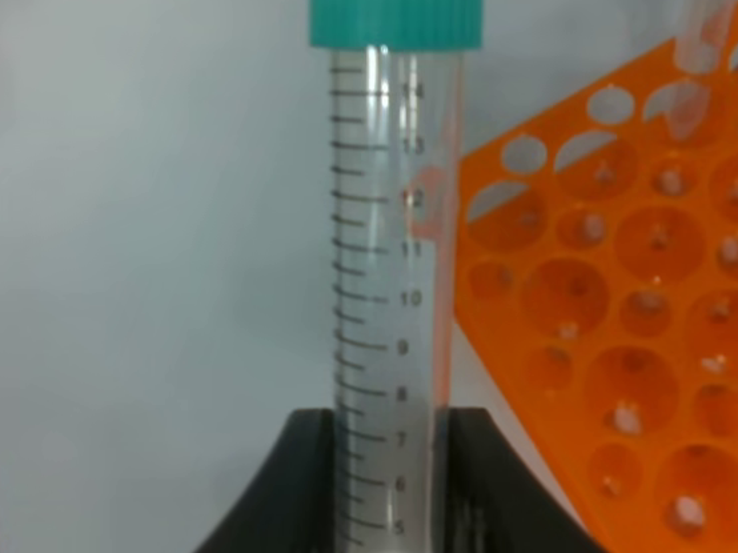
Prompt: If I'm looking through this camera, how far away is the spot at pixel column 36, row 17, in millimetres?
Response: About 440 mm.

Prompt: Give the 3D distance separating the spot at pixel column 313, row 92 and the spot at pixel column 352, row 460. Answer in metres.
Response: About 0.302 m.

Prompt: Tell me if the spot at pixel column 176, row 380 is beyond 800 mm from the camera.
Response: Nope.

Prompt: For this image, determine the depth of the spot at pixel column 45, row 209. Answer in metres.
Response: About 0.395 m.

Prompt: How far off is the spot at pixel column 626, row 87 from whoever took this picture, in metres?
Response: About 0.317 m.

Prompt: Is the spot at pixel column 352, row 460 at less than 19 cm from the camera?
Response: Yep.

